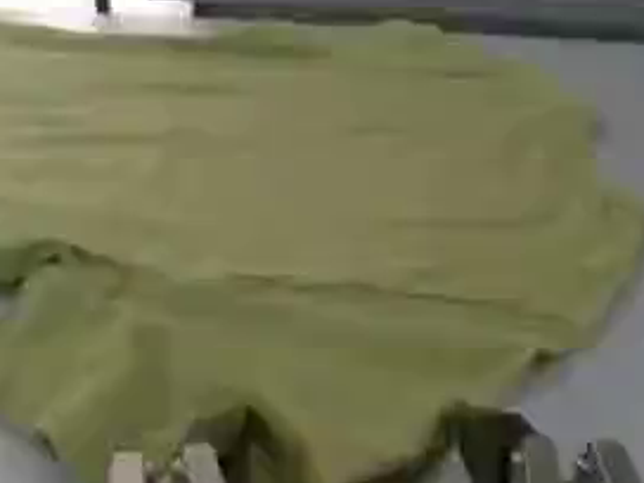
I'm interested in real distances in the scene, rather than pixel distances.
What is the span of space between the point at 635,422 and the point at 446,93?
0.28 m

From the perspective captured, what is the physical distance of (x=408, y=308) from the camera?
10.52 inches

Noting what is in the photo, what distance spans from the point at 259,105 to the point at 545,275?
21.7 centimetres

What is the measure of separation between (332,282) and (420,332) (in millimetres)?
41

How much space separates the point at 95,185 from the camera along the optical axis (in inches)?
13.90

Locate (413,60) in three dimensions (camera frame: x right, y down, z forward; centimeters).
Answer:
(6.0, -11.7, 51.4)

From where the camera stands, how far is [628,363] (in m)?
0.25

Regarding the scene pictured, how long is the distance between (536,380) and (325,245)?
0.335 feet

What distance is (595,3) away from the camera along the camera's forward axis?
111.5 centimetres

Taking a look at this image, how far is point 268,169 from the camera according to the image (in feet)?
1.22

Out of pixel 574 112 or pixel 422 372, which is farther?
pixel 574 112

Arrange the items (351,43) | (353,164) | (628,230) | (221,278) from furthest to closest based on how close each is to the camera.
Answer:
(351,43) → (353,164) → (628,230) → (221,278)

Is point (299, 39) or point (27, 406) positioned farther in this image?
point (299, 39)

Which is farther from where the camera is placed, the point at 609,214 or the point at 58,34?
the point at 58,34

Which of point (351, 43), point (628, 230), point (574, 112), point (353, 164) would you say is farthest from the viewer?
point (351, 43)

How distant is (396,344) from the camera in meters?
0.25

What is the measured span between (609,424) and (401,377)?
2.44 inches

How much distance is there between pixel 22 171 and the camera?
36.4cm

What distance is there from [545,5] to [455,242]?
41.02 inches

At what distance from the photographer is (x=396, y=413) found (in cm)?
22.4

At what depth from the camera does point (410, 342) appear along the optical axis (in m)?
0.25

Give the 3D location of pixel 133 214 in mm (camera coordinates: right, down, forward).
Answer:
(-78, -11, 328)

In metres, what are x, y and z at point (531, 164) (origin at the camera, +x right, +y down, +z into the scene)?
(0.100, -0.036, 0.372)
